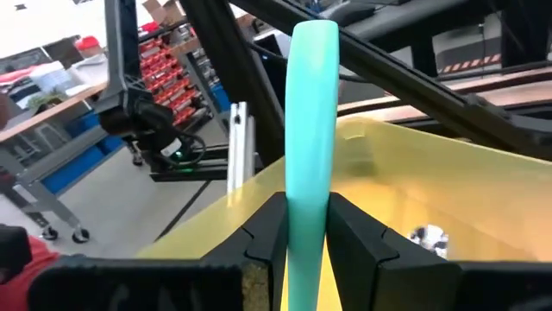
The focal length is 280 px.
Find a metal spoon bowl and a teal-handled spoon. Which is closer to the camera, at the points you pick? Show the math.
Metal spoon bowl: pixel (428, 235), depth ≈ 19.7 cm
Teal-handled spoon: pixel (311, 103), depth ≈ 9.2 cm
Comparison: 9.2 < 19.7
Closer: teal-handled spoon
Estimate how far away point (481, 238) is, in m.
0.185
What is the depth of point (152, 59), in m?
2.770
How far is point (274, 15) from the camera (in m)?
0.225
